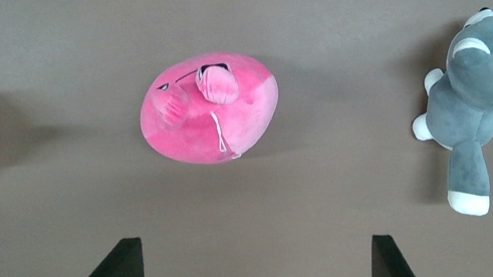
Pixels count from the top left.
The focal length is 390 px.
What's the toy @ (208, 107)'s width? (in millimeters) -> 169mm
